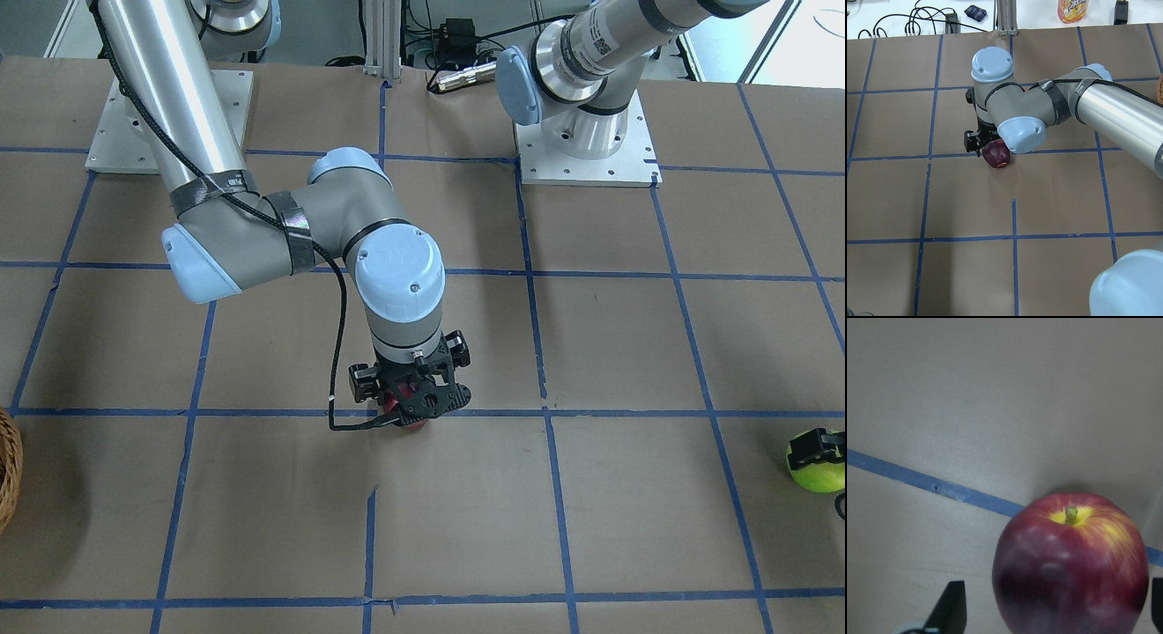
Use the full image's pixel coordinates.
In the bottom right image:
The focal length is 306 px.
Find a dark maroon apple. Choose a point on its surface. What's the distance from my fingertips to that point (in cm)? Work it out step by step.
Where the fingertips would meet: at (1056, 586), depth ≈ 16.0 cm
Dark maroon apple: at (1071, 569), depth ≈ 13.3 cm
Forward = object depth − fingertip depth = 13.3 − 16.0 = -2.7 cm
Right of the fingertips ≈ 0.4 cm
Down from the fingertips ≈ -1.7 cm
Total distance = √(forward² + right² + down²) = √((-2.7)² + 0.4² + (-1.7)²) = 3.2 cm
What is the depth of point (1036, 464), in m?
0.186
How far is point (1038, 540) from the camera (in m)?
0.141
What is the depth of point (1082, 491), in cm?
18.7
